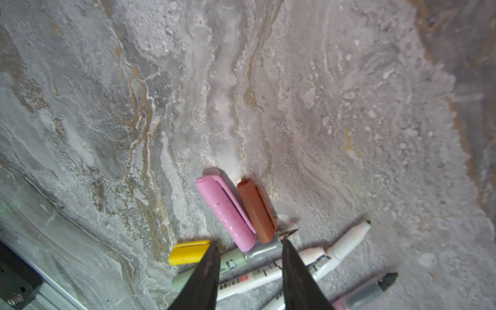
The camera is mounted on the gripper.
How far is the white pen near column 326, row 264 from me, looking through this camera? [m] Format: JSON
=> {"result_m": 0.117}
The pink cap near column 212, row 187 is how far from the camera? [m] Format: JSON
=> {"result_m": 0.115}
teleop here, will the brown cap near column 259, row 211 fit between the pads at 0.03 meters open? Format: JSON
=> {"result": true}
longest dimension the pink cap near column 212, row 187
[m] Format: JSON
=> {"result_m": 0.058}
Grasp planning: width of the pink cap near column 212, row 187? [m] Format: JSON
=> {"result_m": 0.017}
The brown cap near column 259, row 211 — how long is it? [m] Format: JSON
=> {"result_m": 0.043}
